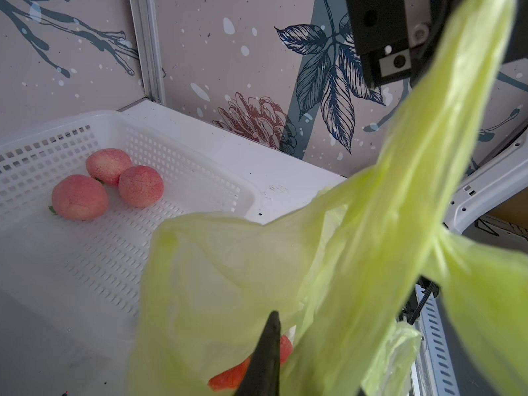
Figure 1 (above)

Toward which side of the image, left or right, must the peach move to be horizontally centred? right
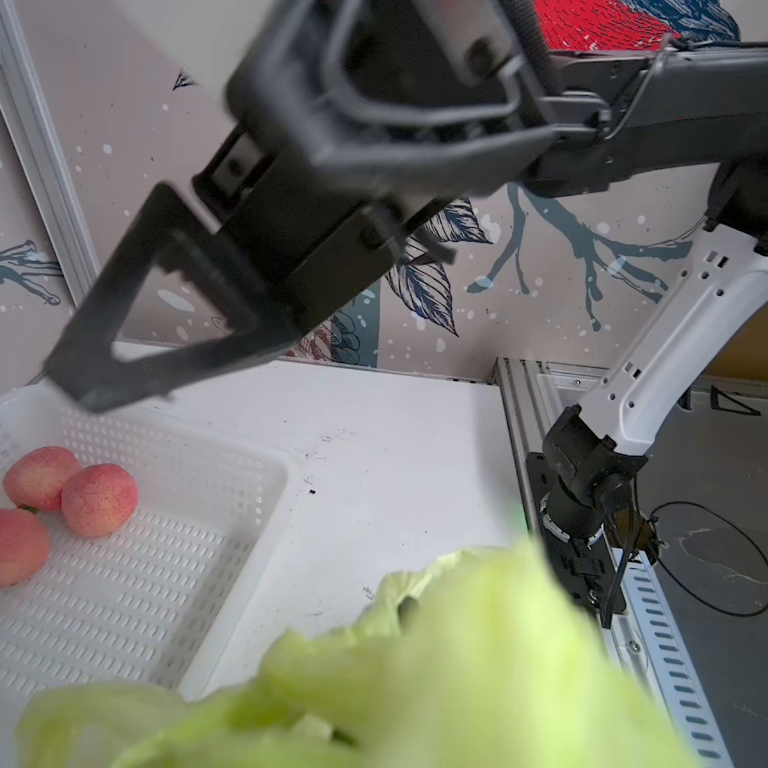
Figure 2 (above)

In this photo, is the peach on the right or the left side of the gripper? left
